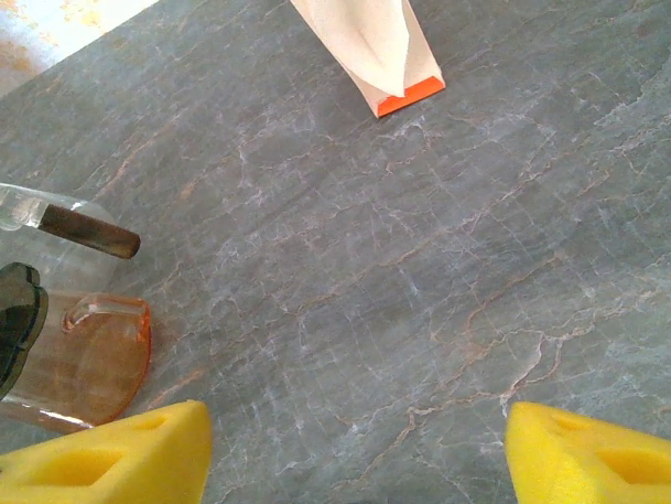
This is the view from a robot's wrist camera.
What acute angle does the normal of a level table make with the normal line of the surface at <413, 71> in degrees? Approx. 89 degrees.
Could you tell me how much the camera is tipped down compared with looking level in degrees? Approx. 53 degrees.
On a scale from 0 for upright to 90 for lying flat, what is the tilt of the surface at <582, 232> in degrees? Approx. 90 degrees.
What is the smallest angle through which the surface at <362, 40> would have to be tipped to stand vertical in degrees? Approx. 22 degrees.
